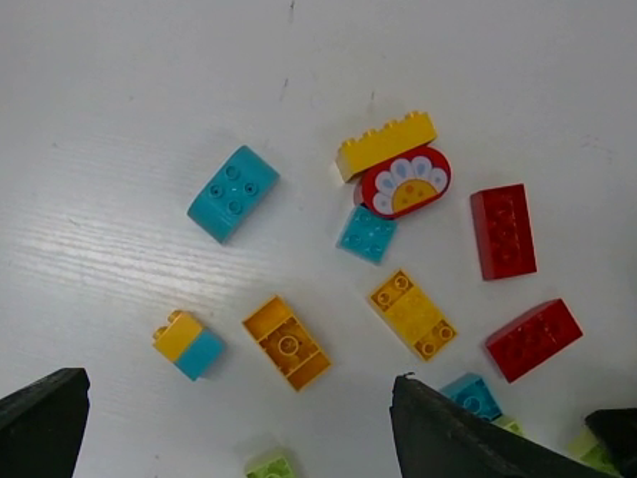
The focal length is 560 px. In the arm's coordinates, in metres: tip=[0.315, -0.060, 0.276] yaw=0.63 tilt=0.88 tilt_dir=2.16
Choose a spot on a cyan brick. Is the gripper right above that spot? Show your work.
Cyan brick: pixel (245, 178)
Spot straight below the gripper: (235, 344)
Offset right in the image ≈ 0.006 m
Offset up in the image ≈ 0.112 m
Image right, in the arm's axes = (cos(yaw), sin(yaw)) = (cos(0.63), sin(0.63)) = (0.808, 0.589)
Image up, in the arm's axes = (-sin(yaw), cos(yaw)) = (-0.589, 0.808)
Move = offset right × image right + offset up × image up = 0.006 × (0.808, 0.589) + 0.112 × (-0.589, 0.808) = (-0.061, 0.094) m
Target = tip + move = (0.315, -0.060) + (-0.061, 0.094) = (0.254, 0.034) m
Distance to move = √((-0.061)² + 0.094²) = 0.112 m
Lined up (within 0.02 m)? 0.112 ≥ 0.02, so no
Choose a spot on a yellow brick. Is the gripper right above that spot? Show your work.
Yellow brick: pixel (410, 132)
Spot straight below the gripper: (235, 344)
Offset right in the image ≈ 0.117 m
Offset up in the image ≈ 0.146 m
Image right, in the arm's axes = (cos(yaw), sin(yaw)) = (cos(0.63), sin(0.63)) = (0.808, 0.589)
Image up, in the arm's axes = (-sin(yaw), cos(yaw)) = (-0.589, 0.808)
Move = offset right × image right + offset up × image up = 0.117 × (0.808, 0.589) + 0.146 × (-0.589, 0.808) = (0.009, 0.187) m
Target = tip + move = (0.315, -0.060) + (0.009, 0.187) = (0.324, 0.127) m
Distance to move = √(0.009² + 0.187²) = 0.187 m
Lined up (within 0.02 m)? 0.187 ≥ 0.02, so no
